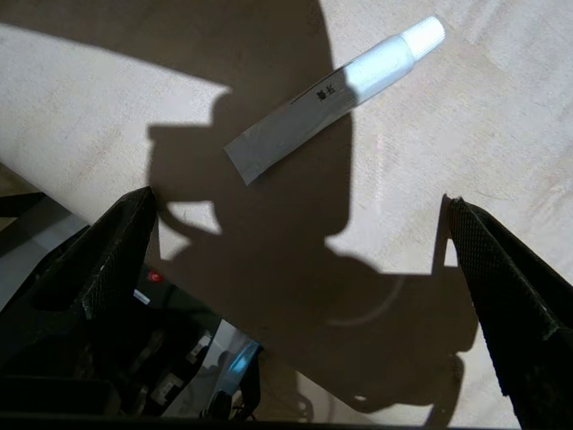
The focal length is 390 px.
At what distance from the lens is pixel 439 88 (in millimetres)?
130

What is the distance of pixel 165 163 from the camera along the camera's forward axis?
0.419 feet

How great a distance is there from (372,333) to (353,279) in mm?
22

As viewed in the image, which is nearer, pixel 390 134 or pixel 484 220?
pixel 484 220

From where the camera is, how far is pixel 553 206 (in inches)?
5.42

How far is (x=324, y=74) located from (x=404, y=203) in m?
0.051

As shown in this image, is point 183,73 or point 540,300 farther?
point 183,73

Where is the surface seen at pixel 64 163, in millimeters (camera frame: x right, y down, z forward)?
(-77, -18, 129)

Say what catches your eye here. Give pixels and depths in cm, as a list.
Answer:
- small white tube (334, 96): 11.6 cm

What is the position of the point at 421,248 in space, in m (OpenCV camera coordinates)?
(0.046, 0.011, 0.137)

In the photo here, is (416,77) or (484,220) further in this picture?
(416,77)

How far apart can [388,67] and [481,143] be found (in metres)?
0.044

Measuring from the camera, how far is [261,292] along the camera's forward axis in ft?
0.451

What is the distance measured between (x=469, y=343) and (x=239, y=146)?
108 millimetres

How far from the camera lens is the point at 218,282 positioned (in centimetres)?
13.7

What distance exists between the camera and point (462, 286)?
0.458ft

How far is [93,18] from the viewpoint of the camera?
120 millimetres

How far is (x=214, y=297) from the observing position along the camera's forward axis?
139mm
